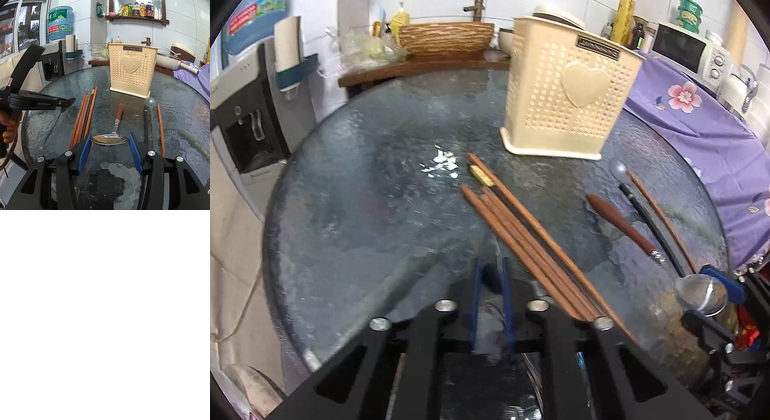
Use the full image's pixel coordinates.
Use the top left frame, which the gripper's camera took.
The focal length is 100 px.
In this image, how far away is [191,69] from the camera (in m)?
0.520

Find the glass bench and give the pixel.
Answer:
(183, 113)

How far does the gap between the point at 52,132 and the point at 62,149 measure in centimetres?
5.4

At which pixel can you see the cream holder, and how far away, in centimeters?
(131, 71), 26.3 centimeters

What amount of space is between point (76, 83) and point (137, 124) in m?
0.319

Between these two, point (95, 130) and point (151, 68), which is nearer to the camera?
point (95, 130)

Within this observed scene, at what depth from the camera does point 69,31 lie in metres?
0.762

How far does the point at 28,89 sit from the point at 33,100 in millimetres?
1013

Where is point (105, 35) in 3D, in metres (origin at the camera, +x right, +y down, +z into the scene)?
(-0.013, -0.900, 1.060)

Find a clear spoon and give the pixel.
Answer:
(150, 101)

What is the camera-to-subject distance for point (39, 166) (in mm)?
55

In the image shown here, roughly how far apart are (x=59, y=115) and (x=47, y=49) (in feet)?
2.879

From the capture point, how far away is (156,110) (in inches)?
9.13

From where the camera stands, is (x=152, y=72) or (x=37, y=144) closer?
(x=37, y=144)

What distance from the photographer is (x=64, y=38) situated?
74.0 centimetres

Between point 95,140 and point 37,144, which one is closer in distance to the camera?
point 95,140

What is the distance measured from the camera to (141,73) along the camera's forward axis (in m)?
0.253

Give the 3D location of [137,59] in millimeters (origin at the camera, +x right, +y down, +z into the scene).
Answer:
(85, -122, 236)

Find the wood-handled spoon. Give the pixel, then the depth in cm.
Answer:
[111, 139], 11.3 cm

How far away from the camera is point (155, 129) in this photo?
18.2 centimetres

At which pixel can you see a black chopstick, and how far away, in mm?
(146, 122), 198 mm

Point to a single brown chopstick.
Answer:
(161, 126)

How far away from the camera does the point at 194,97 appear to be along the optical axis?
1.002 feet
